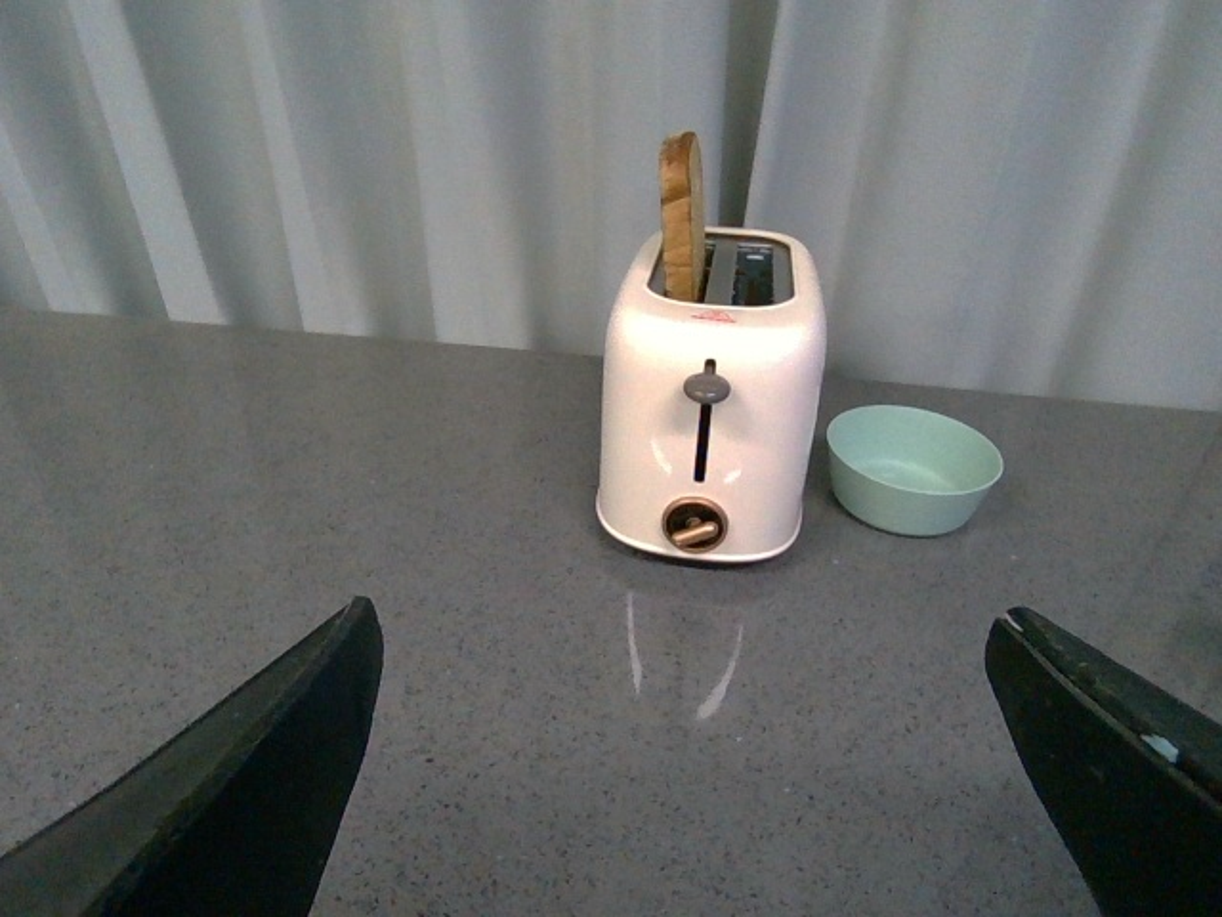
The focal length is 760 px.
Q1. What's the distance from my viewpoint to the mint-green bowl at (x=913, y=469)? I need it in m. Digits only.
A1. 0.585

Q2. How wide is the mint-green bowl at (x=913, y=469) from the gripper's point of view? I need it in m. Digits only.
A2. 0.112

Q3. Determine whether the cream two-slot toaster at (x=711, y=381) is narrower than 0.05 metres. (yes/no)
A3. no

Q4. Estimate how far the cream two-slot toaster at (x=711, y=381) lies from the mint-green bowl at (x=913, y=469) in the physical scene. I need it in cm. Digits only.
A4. 27.3

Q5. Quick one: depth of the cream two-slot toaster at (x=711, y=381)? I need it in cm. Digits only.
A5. 38.7

